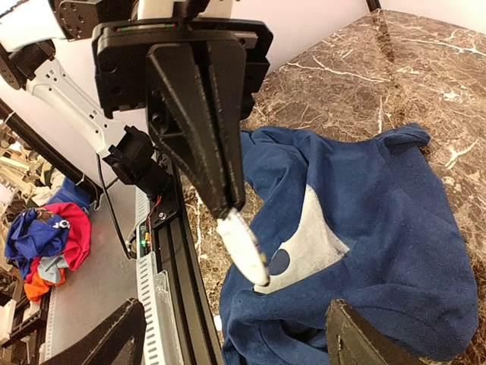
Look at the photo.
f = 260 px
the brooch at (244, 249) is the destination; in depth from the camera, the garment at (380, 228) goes closer
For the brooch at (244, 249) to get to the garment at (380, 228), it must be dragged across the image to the right.
